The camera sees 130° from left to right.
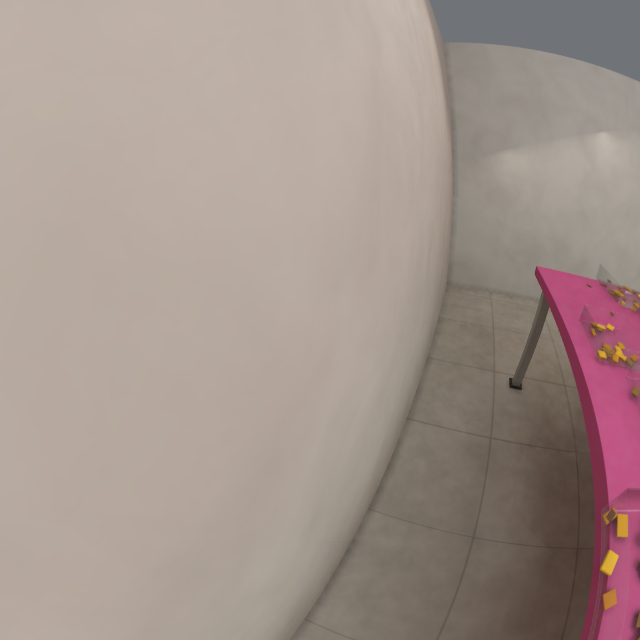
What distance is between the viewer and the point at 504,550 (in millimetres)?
686

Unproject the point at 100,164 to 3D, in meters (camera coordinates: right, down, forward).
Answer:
(-0.092, -0.065, 0.079)

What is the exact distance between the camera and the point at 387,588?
2.228 ft

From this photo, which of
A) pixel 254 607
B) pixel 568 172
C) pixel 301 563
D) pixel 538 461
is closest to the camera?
pixel 254 607

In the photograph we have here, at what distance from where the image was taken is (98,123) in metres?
0.071

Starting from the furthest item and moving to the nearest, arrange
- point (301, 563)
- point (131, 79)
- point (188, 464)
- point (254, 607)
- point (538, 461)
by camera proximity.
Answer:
point (538, 461) > point (301, 563) > point (254, 607) > point (188, 464) > point (131, 79)

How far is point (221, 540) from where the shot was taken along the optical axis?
0.189 meters

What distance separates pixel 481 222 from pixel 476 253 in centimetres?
31.5

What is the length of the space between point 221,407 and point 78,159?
0.546ft

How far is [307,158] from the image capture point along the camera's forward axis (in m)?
0.210

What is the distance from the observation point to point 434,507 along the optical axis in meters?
0.946

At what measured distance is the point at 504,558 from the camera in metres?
0.656

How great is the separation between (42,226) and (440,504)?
1364mm

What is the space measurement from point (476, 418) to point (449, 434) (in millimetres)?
201

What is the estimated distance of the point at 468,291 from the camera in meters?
2.543

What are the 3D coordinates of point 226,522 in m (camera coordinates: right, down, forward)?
(-0.082, 0.178, 0.194)

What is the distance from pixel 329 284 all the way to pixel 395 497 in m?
1.136

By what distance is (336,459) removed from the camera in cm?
43.0

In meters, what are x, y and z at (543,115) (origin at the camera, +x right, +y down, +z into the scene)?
(1.902, -1.740, 1.392)

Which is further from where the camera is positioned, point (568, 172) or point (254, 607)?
point (568, 172)

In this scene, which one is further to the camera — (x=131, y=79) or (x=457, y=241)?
(x=457, y=241)

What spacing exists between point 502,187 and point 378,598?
9.571 ft

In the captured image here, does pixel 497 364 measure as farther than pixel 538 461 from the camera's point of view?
Yes
